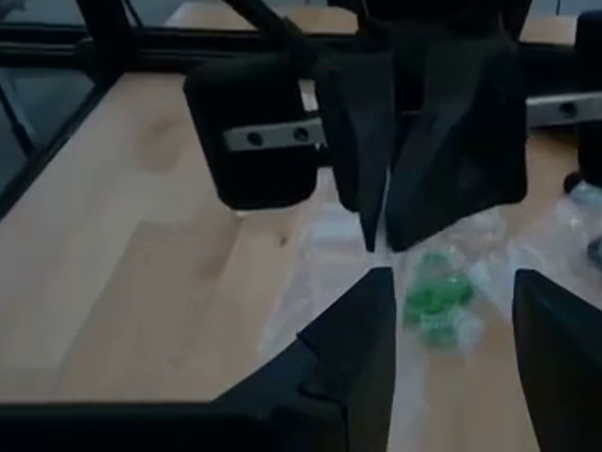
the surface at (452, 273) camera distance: 39.2cm
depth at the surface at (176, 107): 59.4cm
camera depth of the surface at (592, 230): 40.2cm
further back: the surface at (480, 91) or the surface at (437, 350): the surface at (437, 350)
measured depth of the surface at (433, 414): 33.1cm
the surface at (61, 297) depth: 43.6cm
